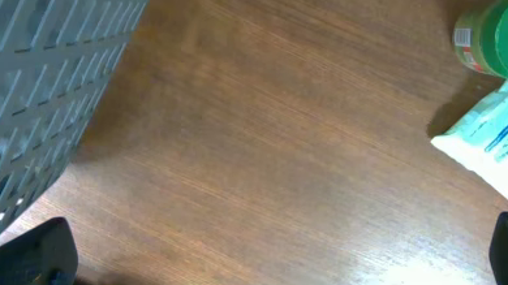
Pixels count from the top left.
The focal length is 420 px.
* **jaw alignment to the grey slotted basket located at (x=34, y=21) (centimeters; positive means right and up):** (-10.9, +1.9)
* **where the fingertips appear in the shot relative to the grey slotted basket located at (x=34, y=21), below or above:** below
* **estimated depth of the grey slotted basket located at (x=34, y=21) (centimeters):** 18.2
